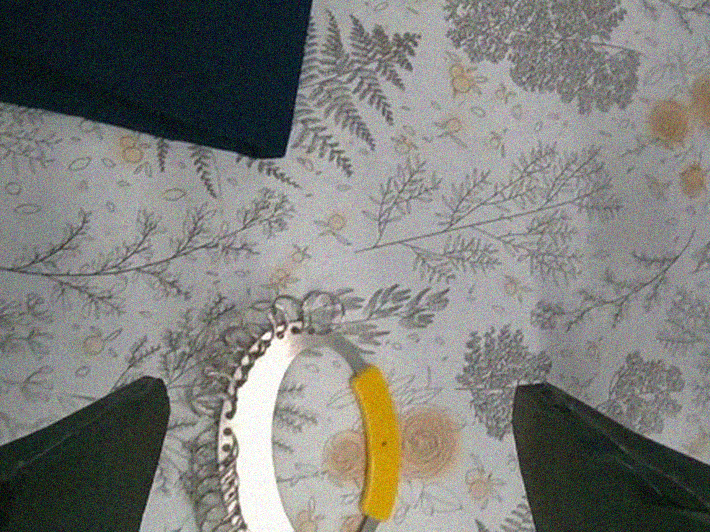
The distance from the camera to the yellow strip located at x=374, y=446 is 32.9 cm.
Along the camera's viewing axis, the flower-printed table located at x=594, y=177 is 38.3 cm out.
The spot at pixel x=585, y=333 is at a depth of 37.2 cm.
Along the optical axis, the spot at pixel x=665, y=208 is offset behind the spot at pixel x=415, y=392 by 5.5 cm.
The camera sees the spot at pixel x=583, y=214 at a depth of 37.8 cm.
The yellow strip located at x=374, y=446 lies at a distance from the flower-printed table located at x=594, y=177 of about 20.6 cm.
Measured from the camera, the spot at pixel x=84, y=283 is 30.0 cm away.
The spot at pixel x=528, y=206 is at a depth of 36.9 cm.
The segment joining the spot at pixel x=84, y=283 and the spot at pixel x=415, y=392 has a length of 17.7 cm.
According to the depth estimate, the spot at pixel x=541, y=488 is 13.2 cm from the camera.
